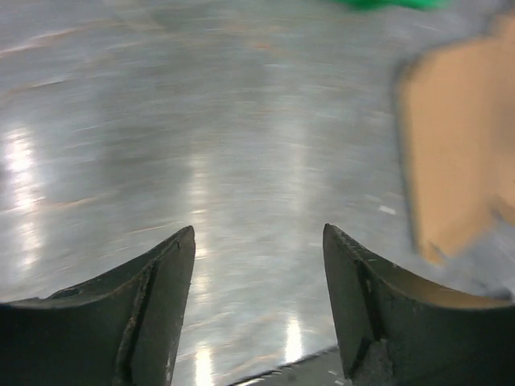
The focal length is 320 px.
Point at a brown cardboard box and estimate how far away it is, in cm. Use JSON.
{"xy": [456, 94], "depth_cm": 36.3}
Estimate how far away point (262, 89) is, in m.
0.253
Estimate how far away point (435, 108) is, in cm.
35.0
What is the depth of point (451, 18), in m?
0.340
